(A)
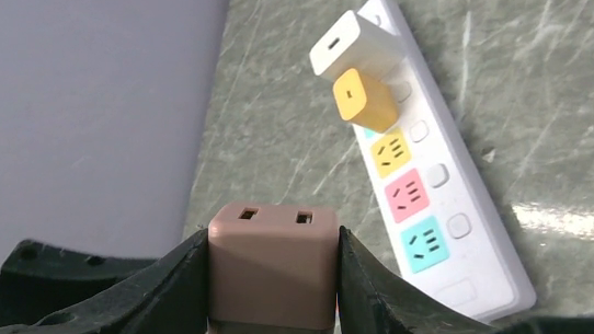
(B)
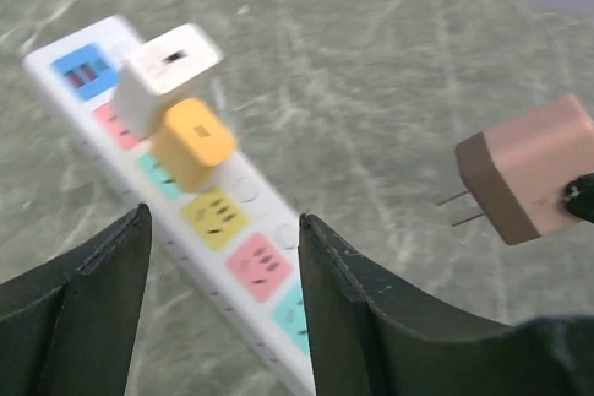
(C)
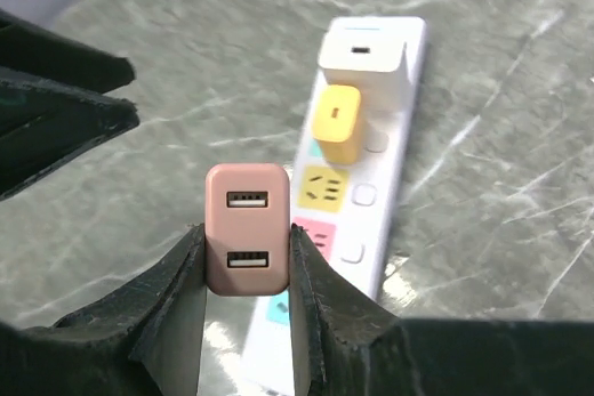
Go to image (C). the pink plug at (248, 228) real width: 25 mm
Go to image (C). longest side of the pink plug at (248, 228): 39 mm
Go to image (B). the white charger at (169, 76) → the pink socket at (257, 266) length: 128 mm
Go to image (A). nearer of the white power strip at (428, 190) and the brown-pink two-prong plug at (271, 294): the brown-pink two-prong plug
